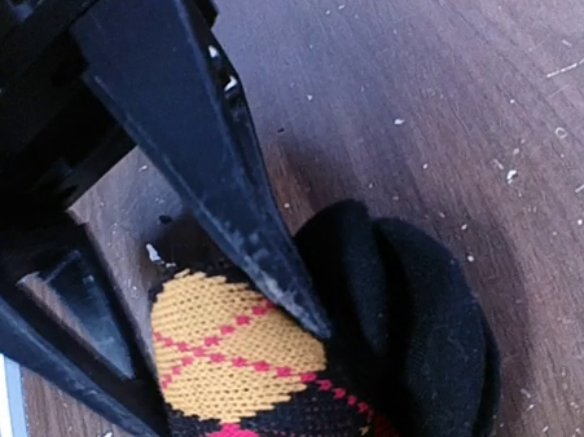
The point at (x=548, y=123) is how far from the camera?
11.8cm.
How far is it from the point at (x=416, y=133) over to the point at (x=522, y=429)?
9.2cm.
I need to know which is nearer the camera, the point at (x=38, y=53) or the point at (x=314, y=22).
The point at (x=38, y=53).
